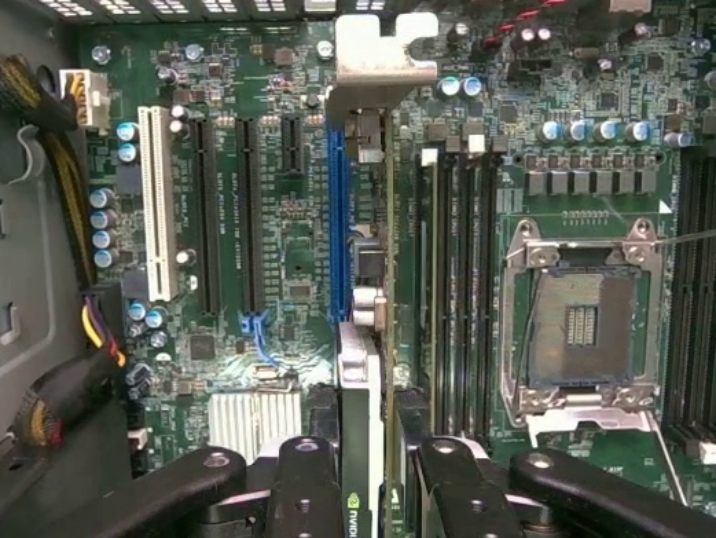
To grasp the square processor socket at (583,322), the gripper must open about 5cm.
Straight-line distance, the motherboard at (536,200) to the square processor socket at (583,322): 6cm.
